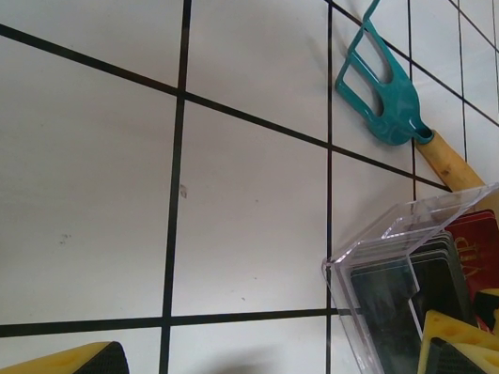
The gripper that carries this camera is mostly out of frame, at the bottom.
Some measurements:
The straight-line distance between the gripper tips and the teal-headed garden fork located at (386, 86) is 23.2 centimeters.
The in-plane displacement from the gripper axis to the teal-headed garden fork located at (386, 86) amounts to 7.7 centimeters to the right and 4.3 centimeters up.
